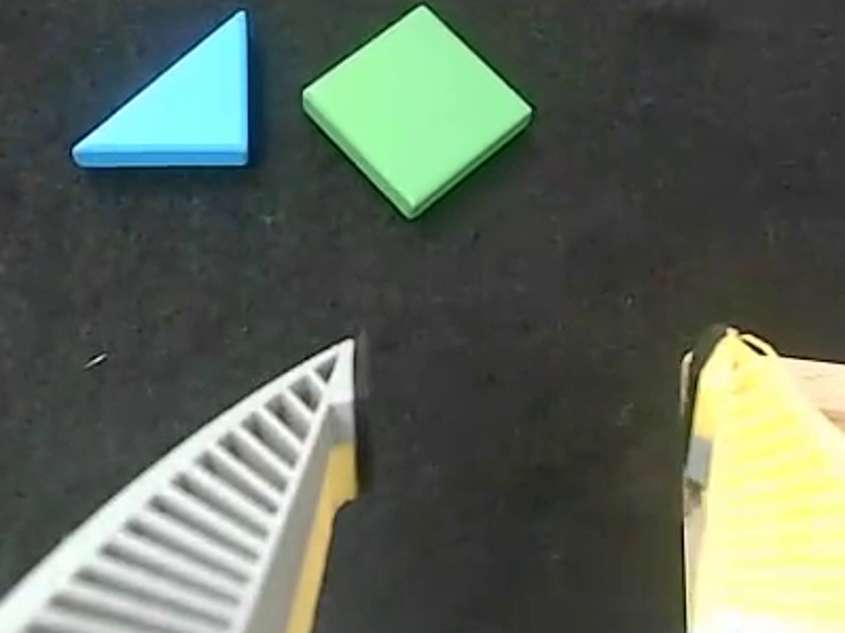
How far away from the viewer does the green square sit, in centimeters?
About 19.9 cm from the camera.
Estimate the camera's range to the blue triangle. I need it in centimeters.
About 19.5 cm.
Would the green square go between two walls 1.5 cm apart?
no
